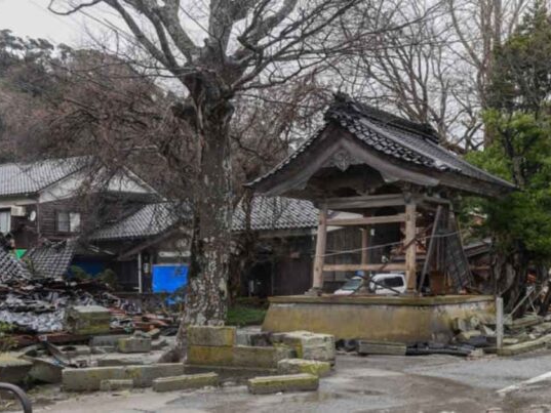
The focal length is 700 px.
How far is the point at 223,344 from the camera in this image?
11801 mm

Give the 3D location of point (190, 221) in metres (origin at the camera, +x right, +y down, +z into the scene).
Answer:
(-3.04, 0.55, 24.83)

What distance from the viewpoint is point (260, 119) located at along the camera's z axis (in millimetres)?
23748

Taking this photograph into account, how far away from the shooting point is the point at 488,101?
2204 centimetres

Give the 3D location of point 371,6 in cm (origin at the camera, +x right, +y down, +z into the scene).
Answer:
(185, -384, 1337)

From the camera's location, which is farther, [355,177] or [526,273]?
[526,273]

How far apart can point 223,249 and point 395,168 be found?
427 cm

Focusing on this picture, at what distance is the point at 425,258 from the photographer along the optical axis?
16.9 metres

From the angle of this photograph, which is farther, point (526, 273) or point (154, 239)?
point (154, 239)

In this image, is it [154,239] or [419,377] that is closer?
[419,377]

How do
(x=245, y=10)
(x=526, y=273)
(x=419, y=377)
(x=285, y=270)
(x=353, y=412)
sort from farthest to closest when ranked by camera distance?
(x=285, y=270), (x=526, y=273), (x=245, y=10), (x=419, y=377), (x=353, y=412)

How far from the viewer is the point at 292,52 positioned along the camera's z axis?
13.0 metres

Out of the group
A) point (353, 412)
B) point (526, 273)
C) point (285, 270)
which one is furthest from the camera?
point (285, 270)

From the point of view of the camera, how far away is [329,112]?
619 inches

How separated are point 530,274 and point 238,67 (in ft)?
45.8

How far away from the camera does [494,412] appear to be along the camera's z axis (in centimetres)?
817

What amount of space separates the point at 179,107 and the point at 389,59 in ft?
50.3

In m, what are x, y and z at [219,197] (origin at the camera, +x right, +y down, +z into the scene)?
(-1.06, -0.17, 13.09)

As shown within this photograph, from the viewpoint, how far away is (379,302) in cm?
1495

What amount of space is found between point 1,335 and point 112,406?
13.4 ft

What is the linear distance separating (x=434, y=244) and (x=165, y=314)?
12.1 m

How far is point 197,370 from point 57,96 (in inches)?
465

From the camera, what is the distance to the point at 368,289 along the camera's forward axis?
642 inches
